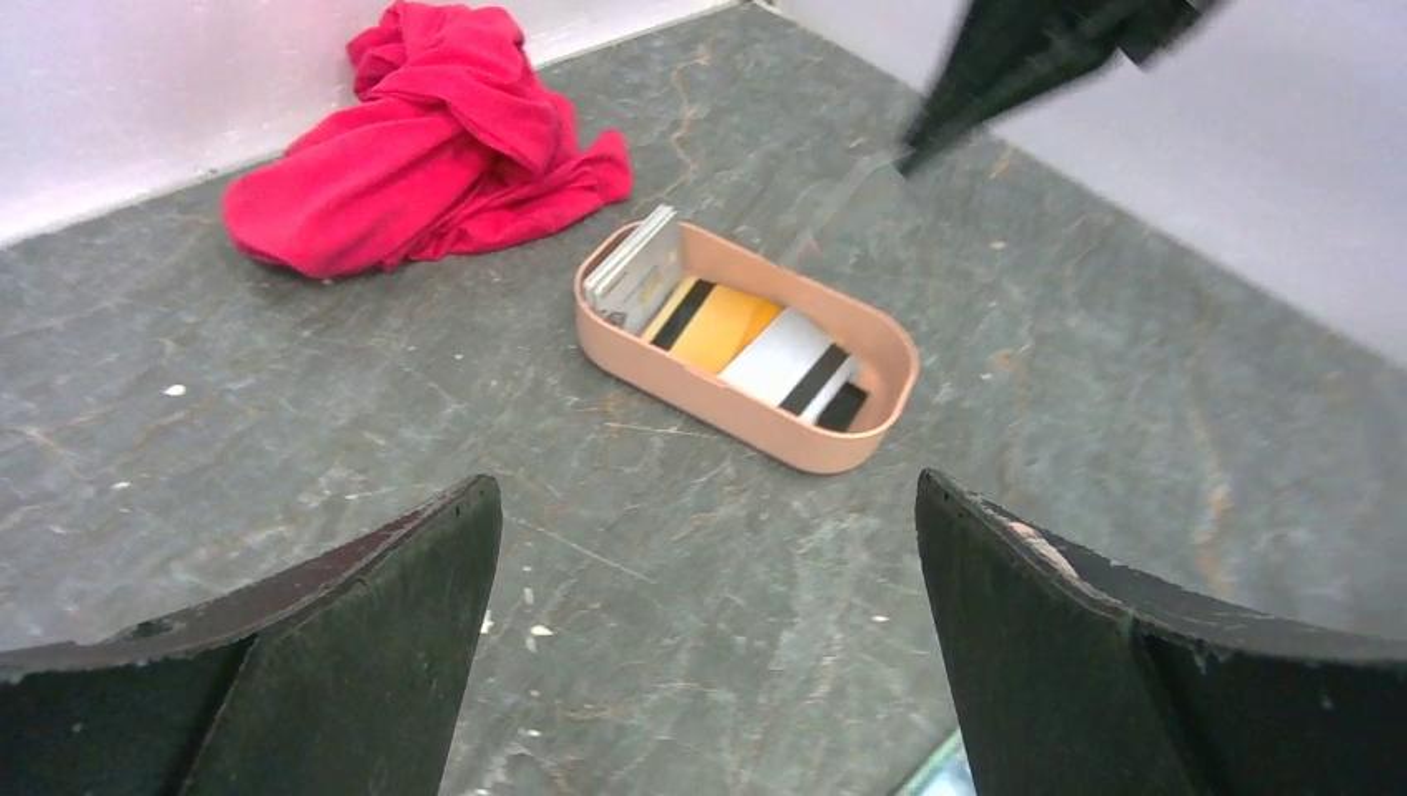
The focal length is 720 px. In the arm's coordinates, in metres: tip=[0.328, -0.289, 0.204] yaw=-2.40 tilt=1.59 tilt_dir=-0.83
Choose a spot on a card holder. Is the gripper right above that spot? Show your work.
Card holder: at (823, 451)
Spot straight below the gripper: (652, 745)
Offset right in the image ≈ 0.078 m
Offset up in the image ≈ 0.133 m
Image right, in the arm's axes = (cos(yaw), sin(yaw)) = (cos(-2.40), sin(-2.40)) = (-0.737, -0.675)
Image up, in the arm's axes = (-sin(yaw), cos(yaw)) = (0.675, -0.737)
Move = offset right × image right + offset up × image up = 0.078 × (-0.737, -0.675) + 0.133 × (0.675, -0.737) = (0.032, -0.151) m
Target = tip + move = (0.328, -0.289) + (0.032, -0.151) = (0.360, -0.440) m
Distance to move = √(0.032² + (-0.151)²) = 0.154 m
Lined up (within 0.02 m)? 0.154 ≥ 0.02, so no
